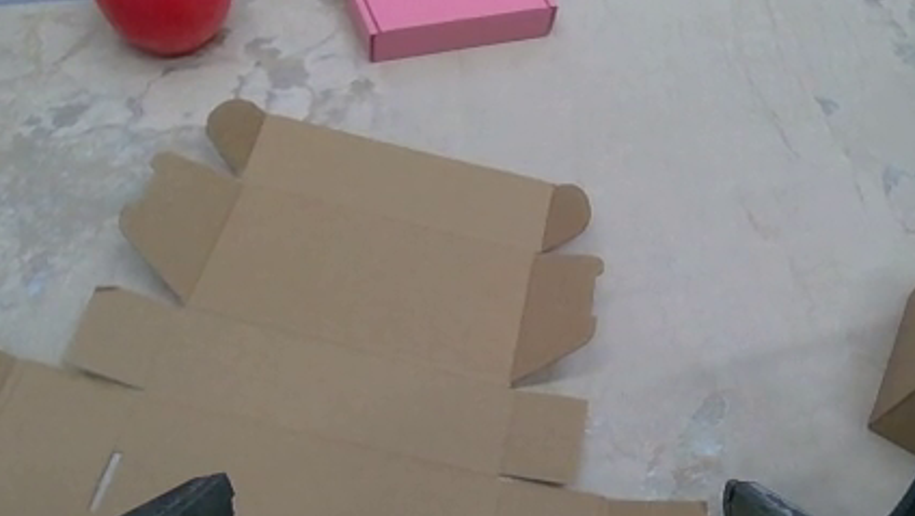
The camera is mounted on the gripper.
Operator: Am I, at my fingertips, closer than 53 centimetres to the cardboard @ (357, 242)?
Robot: yes
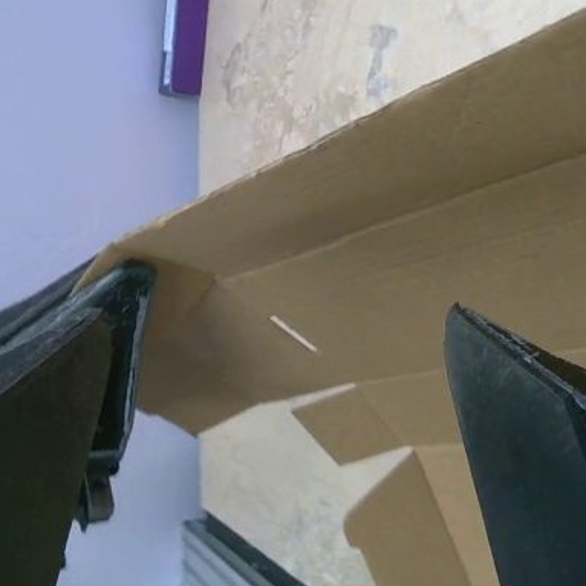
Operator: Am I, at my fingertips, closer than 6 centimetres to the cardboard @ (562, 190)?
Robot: no
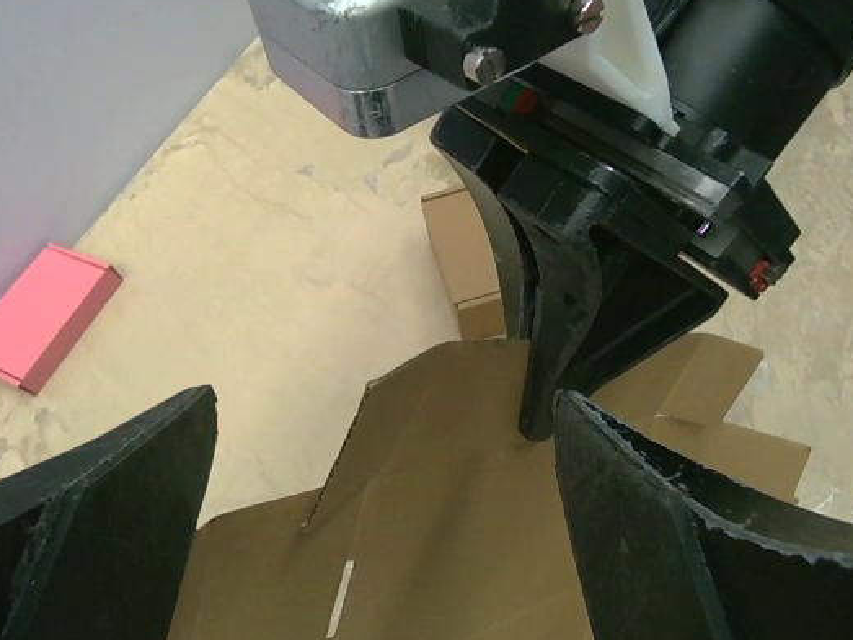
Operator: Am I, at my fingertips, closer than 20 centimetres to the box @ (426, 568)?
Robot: yes
